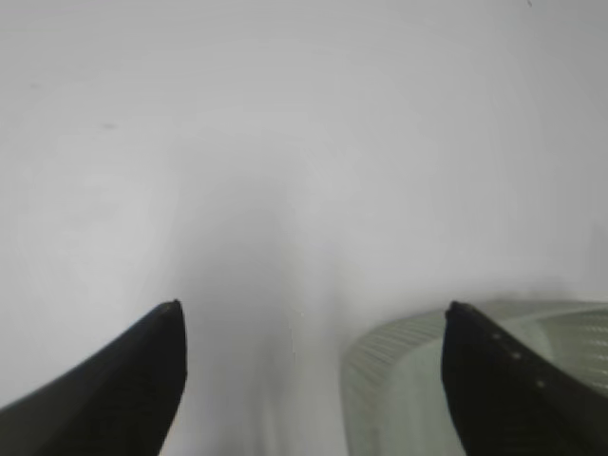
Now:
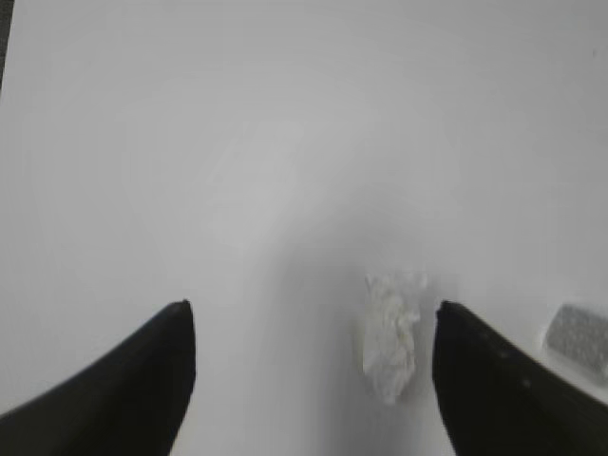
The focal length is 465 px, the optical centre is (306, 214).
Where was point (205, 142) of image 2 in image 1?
out of view
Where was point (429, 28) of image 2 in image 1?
out of view
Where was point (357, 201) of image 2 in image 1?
out of view
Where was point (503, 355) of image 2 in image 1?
on the gripper
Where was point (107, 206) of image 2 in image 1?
out of view
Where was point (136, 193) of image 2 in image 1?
out of view
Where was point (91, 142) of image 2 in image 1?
out of view
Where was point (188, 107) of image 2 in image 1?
out of view
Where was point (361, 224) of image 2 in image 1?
out of view
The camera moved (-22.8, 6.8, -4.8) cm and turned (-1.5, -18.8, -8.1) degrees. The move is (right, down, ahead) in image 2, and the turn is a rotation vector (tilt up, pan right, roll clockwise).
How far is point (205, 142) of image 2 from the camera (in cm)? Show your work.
Same point in image 1: out of view, so can't triangulate
Depth by eye: about 37.5 cm
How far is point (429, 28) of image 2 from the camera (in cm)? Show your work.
Same point in image 1: out of view, so can't triangulate
Depth by eye: about 37.1 cm
